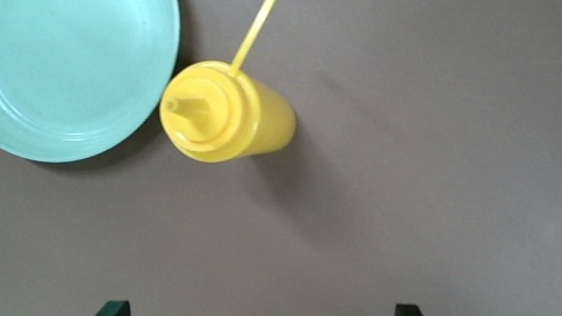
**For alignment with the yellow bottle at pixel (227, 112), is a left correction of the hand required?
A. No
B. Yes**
B.

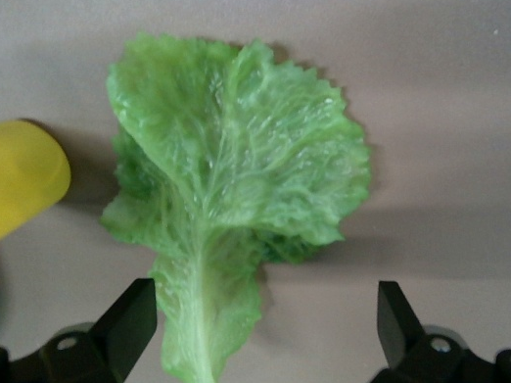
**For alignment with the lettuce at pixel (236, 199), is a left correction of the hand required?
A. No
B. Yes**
B.

